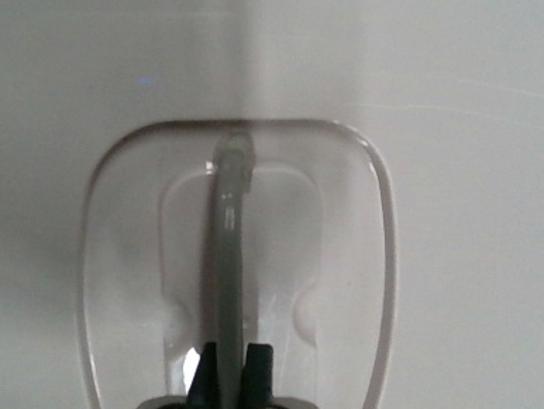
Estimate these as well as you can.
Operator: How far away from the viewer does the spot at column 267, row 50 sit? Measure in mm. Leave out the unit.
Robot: 187
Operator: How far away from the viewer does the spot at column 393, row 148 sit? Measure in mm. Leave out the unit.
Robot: 200
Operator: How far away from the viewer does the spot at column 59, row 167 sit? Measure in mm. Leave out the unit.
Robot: 193
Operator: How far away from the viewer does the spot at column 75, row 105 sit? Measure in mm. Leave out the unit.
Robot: 187
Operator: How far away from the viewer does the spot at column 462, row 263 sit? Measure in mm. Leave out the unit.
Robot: 213
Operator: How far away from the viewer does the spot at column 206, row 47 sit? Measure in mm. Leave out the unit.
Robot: 185
